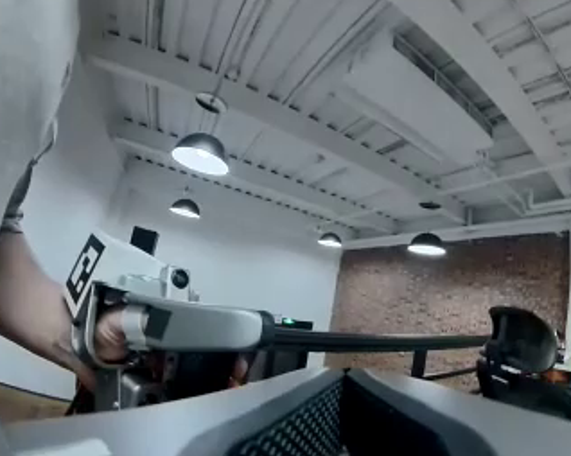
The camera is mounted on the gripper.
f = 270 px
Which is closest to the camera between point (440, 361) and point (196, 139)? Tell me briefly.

Point (196, 139) is the nearer one.

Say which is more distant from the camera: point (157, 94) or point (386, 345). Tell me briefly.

Point (157, 94) is further.

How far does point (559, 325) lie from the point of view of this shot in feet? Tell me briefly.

I'd estimate 7.3 ft.

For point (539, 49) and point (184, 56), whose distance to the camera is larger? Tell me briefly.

Point (184, 56), I'd say.

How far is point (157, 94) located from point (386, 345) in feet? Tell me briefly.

Close to 12.2 ft.

